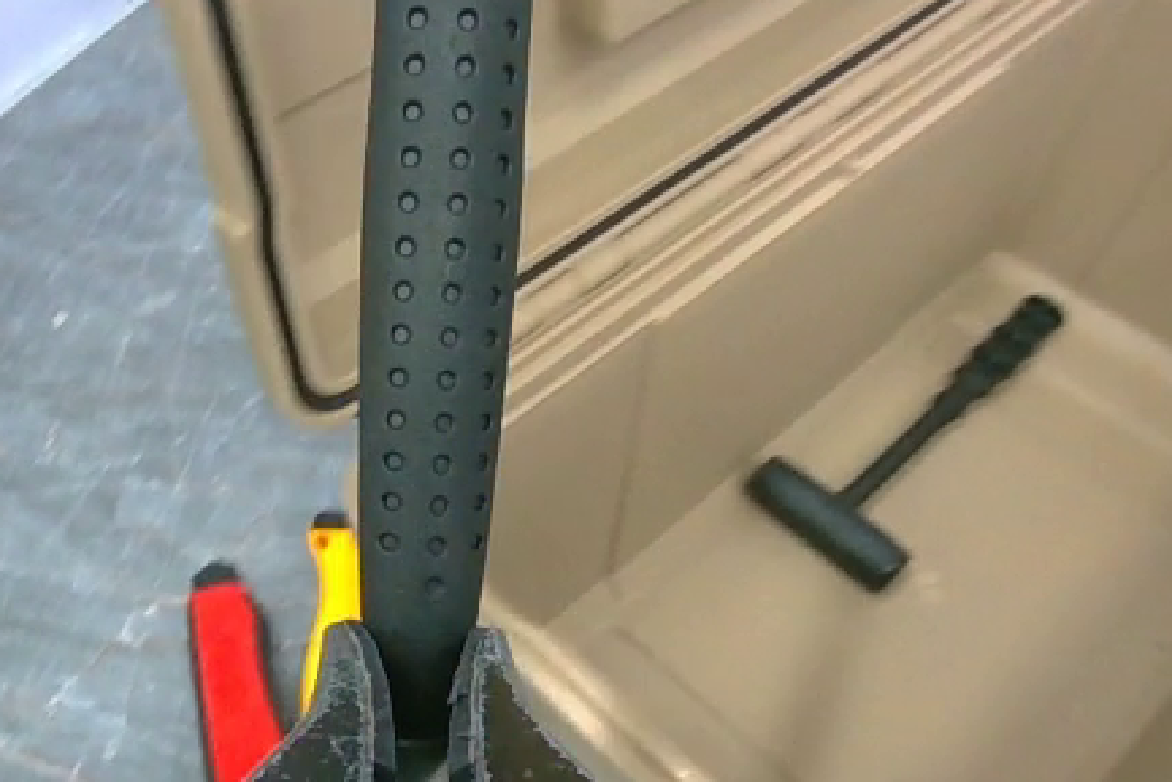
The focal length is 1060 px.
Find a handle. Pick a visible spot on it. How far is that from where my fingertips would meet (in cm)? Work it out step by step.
Where the fingertips would meet: pixel (426, 657), depth ~ 14.9 cm
Handle: pixel (442, 174), depth ~ 12.7 cm
Forward = object depth - fingertip depth = 12.7 - 14.9 = -2.2 cm
Right of the fingertips ~ 0.2 cm
Down from the fingertips ~ -6.0 cm
Distance = sqrt(forward**2 + right**2 + down**2) = sqrt((-2.2)**2 + 0.2**2 + (-6.0)**2) = 6.4 cm
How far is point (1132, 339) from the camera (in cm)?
52.9
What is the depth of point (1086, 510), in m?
0.478
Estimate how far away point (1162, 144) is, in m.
0.474
